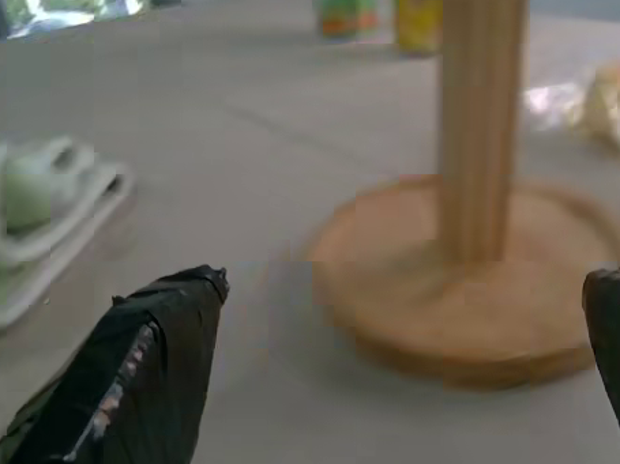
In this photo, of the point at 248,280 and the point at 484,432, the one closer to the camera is the point at 484,432.
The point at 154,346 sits 2.8 inches from the camera.
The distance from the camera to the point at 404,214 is 9.0 inches.
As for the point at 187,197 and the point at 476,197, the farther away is the point at 187,197.
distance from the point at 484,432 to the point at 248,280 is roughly 4.4 inches
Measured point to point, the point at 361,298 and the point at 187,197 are 5.4 inches apart.
